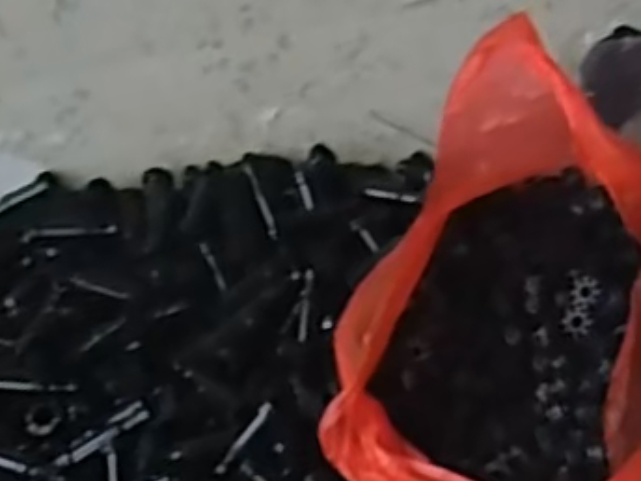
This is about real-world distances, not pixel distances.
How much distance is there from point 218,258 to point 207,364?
103 mm

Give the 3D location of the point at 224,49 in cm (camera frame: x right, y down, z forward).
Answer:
(-7.1, -14.4, 84.4)

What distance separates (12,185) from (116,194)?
0.311ft

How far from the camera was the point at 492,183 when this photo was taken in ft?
2.218

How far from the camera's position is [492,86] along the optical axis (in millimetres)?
644

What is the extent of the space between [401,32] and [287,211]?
16.8cm

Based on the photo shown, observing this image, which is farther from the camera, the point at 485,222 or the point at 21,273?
the point at 21,273

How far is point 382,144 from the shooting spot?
2.928 feet

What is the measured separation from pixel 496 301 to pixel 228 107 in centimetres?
31.8

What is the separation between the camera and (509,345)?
0.625 metres

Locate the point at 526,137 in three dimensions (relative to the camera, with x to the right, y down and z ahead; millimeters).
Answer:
(130, -63, 661)

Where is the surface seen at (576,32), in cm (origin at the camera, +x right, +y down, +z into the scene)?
(20.8, -16.6, 85.8)

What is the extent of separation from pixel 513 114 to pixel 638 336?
0.160m

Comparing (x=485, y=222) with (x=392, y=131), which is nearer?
(x=485, y=222)

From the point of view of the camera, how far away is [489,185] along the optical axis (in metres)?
0.678

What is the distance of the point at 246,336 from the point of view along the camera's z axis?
73.9 centimetres

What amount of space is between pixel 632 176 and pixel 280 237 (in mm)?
306

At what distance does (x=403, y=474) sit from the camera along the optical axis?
58.0 cm

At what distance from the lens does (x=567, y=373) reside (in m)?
0.595

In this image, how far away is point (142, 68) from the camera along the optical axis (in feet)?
2.787
